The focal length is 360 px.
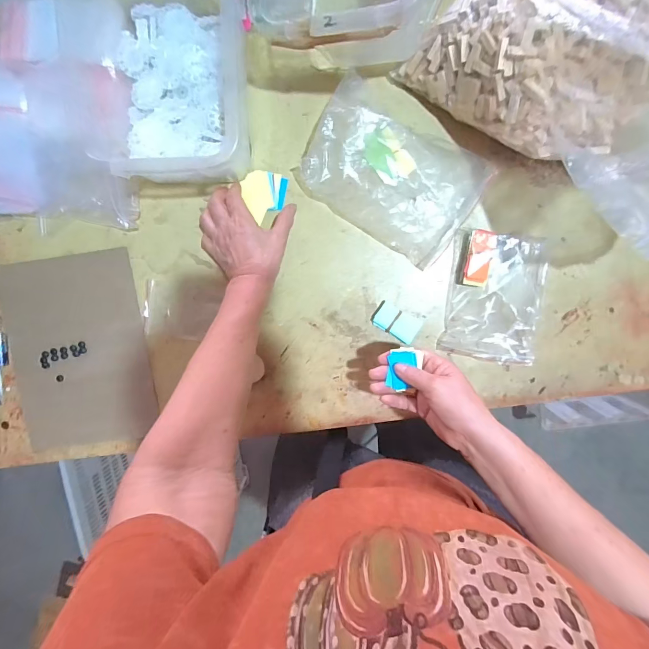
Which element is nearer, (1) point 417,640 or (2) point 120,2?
(1) point 417,640

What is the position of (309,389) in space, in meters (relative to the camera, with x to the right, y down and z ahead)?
(-0.022, 0.095, 0.526)

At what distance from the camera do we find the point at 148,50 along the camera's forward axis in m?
0.456

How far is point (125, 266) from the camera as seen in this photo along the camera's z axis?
20.59 inches

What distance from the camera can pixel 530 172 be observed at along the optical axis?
0.476 m

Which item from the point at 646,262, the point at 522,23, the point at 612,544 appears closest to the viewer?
the point at 612,544

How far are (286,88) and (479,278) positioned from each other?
36.0cm

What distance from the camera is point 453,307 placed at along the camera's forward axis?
19.74 inches

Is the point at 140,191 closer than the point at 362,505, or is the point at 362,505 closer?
the point at 362,505

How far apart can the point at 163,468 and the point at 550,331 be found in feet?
1.651

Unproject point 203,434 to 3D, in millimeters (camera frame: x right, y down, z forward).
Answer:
(-103, 94, 307)

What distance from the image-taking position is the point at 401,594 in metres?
0.221

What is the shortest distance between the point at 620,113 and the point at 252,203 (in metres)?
0.448

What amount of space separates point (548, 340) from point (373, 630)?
44.2 centimetres

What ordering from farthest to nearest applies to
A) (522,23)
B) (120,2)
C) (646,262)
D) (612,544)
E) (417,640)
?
(646,262)
(120,2)
(522,23)
(612,544)
(417,640)

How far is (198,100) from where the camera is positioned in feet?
1.546

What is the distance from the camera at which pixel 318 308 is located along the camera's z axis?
0.520m

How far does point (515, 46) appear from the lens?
1.167 ft

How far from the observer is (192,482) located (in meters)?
0.286

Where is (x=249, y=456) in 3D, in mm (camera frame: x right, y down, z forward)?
(-280, 493, 1349)

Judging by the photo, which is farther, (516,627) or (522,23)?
(522,23)

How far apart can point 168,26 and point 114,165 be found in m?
0.218

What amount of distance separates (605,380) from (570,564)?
0.300 m
